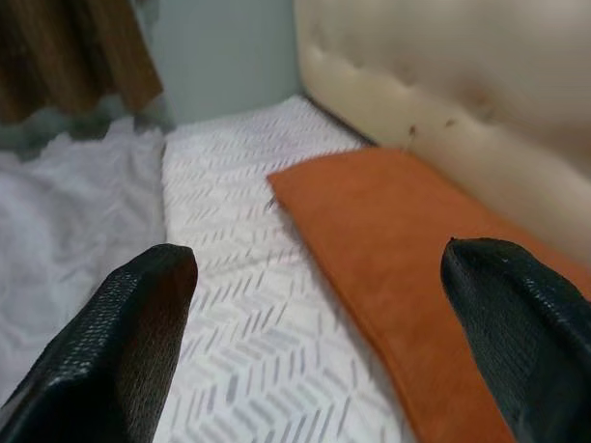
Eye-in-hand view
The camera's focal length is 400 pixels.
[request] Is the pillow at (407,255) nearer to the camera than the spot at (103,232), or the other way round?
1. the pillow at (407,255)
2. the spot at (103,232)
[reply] 1
